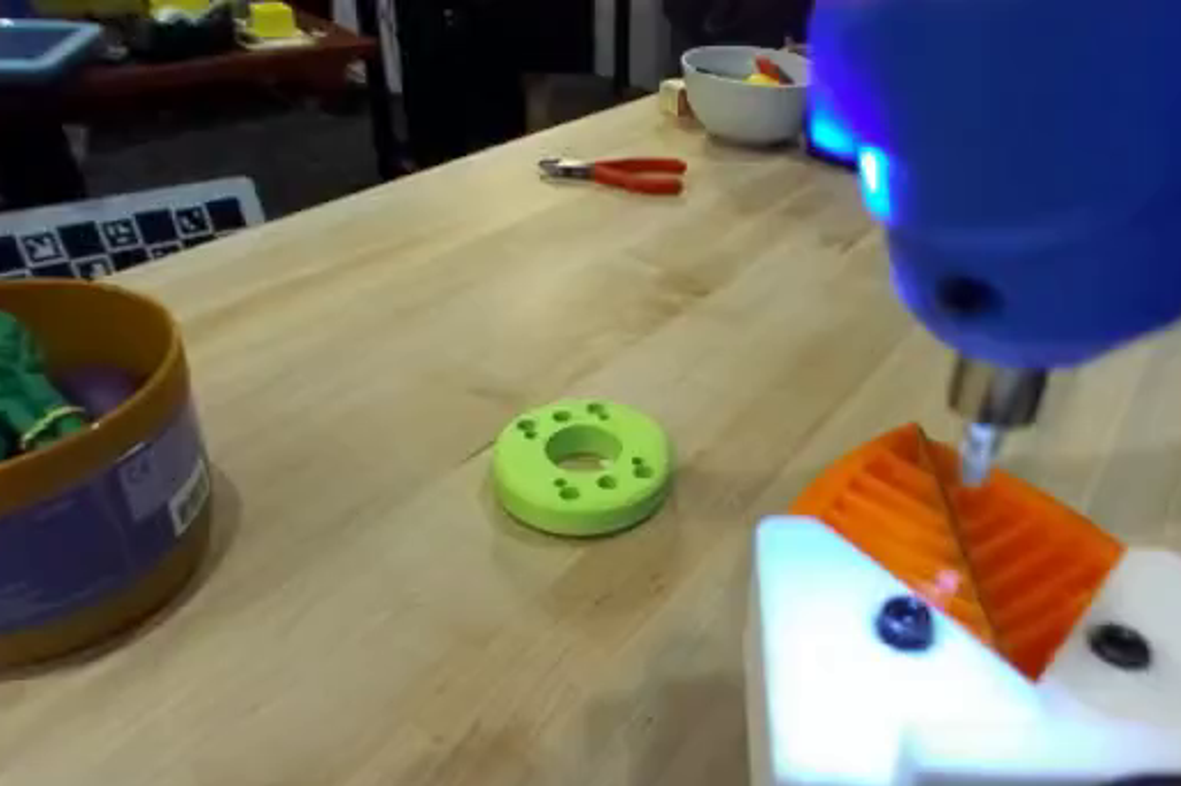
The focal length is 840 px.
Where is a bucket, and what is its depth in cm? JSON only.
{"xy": [93, 492], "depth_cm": 29.0}
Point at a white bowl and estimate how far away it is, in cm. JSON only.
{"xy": [747, 90], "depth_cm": 81.6}
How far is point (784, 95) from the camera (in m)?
0.82
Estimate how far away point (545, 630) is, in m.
0.35
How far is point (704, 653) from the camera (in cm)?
34.8
